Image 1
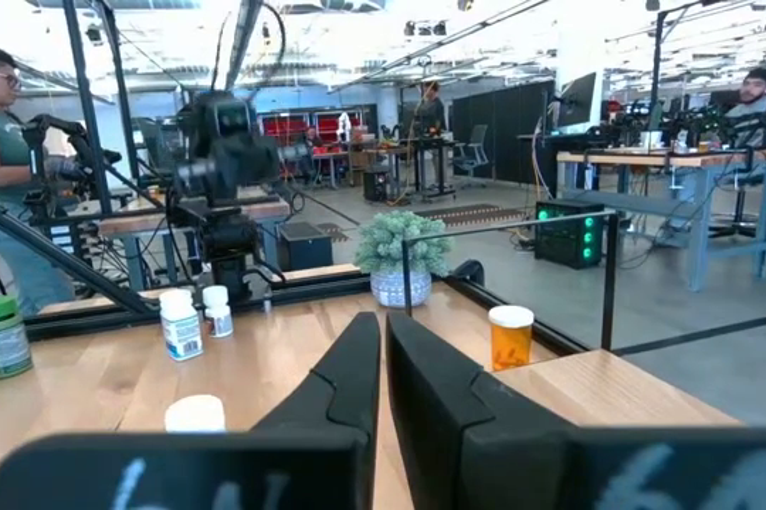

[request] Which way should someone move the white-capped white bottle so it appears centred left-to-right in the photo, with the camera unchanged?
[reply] Right.
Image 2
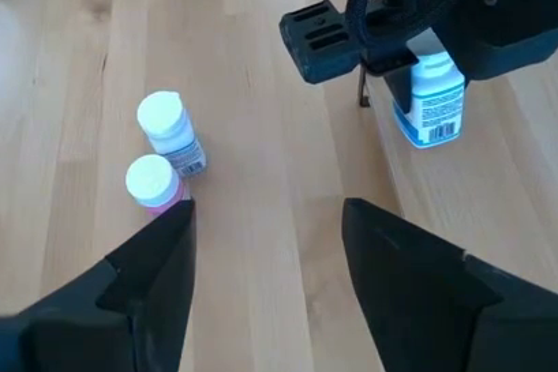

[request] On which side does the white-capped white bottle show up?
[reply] Left.
